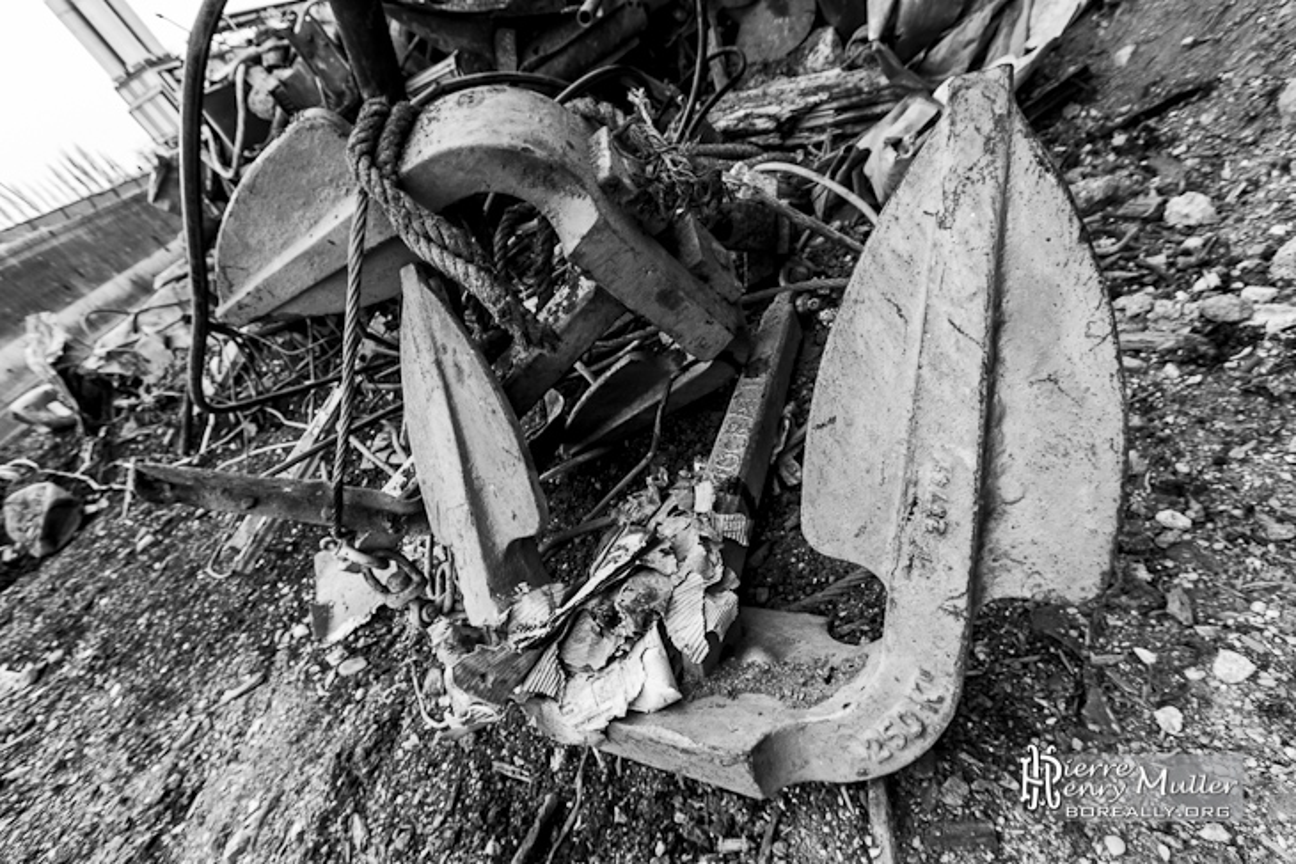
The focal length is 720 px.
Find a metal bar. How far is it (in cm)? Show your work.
Location: (277, 497)
Edges: (135, 479), (426, 518)
Size in pixels = sqrt((426 - 135)^2 + (518 - 479)^2) = 294 px
Actual size ≈ 46.3 cm
Distance from the camera = focal length * actual size / size in pixels = 720 * 46.3 / 294 = 113.4 cm
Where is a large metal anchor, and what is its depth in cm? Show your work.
Location: (934, 460)
Edges: (801, 779), (1051, 167)
Size in pixels = sqrt((1051 - 801)^2 + (779 - 167)^2) = 661 px
Actual size ≈ 74.7 cm
Distance from the camera = focal length * actual size / size in pixels = 720 * 74.7 / 661 = 81.4 cm
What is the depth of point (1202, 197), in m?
1.31
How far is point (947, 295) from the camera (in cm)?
78.3
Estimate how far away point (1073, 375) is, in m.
0.75
